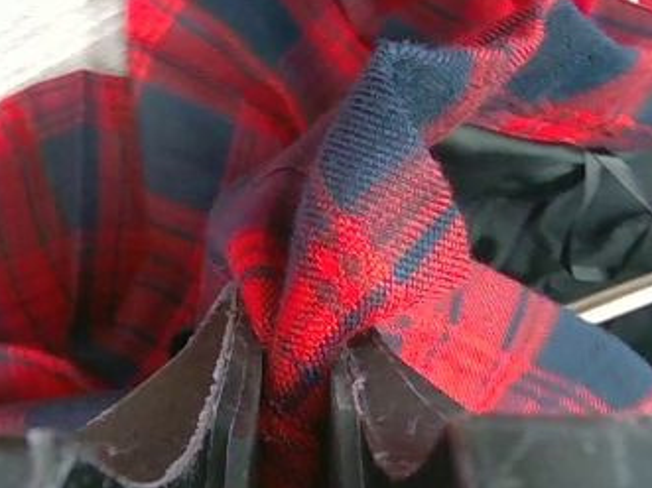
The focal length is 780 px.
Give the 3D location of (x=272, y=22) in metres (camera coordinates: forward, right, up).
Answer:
(0.337, -0.023, 0.098)

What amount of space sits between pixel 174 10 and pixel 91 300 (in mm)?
128

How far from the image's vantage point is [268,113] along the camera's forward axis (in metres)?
0.33

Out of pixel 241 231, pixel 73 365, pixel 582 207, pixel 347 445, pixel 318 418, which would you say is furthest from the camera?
pixel 582 207

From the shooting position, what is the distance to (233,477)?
8.4 cm

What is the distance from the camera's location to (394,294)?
12.2 centimetres

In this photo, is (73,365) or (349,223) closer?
(349,223)

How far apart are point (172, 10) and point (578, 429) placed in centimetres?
32.1

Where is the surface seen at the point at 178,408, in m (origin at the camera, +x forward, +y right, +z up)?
(0.087, -0.017, -0.018)

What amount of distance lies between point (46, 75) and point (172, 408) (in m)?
0.28

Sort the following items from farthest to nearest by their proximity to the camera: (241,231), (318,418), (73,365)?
(73,365)
(241,231)
(318,418)

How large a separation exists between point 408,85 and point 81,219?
0.693ft

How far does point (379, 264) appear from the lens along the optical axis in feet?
0.40

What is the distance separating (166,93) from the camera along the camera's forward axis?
0.32 metres

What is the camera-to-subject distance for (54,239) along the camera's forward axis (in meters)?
0.31

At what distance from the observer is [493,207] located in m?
0.34

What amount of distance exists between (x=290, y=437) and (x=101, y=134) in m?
0.23

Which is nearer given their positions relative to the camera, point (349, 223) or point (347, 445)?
point (347, 445)

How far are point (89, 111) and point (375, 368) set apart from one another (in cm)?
25.4

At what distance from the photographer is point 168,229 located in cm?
32.1

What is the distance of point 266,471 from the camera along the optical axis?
120 mm

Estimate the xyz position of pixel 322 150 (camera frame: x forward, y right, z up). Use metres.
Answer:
(0.132, -0.001, 0.016)

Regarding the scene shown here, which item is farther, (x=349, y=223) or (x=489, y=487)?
(x=349, y=223)
